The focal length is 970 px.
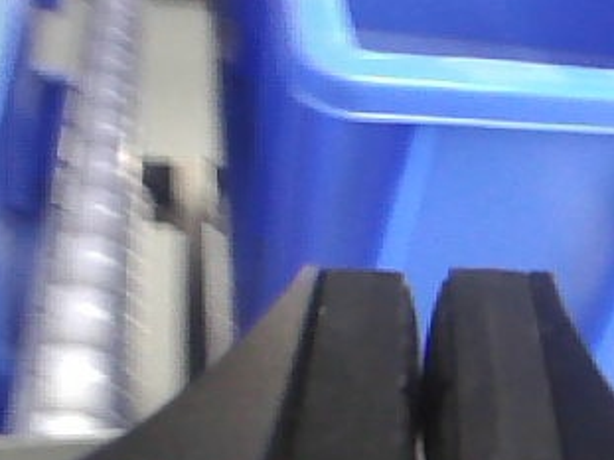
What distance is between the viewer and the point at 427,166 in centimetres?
31.4

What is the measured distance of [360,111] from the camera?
0.286 m

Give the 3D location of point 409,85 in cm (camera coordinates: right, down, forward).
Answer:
(3.0, -4.2, 28.4)

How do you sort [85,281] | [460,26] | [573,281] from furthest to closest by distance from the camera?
1. [460,26]
2. [85,281]
3. [573,281]

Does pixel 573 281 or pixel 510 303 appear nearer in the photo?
pixel 510 303

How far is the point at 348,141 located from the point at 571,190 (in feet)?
0.277

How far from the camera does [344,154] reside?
12.09 inches

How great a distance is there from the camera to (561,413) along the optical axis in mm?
88

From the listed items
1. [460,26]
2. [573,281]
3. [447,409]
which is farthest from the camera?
[460,26]

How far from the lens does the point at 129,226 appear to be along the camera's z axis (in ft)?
1.669

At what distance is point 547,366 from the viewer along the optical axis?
96 millimetres

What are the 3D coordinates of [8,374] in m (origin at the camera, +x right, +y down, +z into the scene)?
(-0.120, 0.057, 0.420)

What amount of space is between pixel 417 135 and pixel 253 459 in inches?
9.18

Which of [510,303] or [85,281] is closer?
[510,303]

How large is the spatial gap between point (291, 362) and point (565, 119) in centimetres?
22.8

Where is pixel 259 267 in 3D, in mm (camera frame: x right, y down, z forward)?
(-19, 15, 407)

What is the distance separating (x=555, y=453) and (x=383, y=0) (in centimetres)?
58.0

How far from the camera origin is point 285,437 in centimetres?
8.5

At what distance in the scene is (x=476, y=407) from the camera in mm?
89

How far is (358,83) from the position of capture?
28.1 centimetres

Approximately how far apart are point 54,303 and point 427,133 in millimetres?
226

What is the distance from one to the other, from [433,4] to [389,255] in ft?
1.134
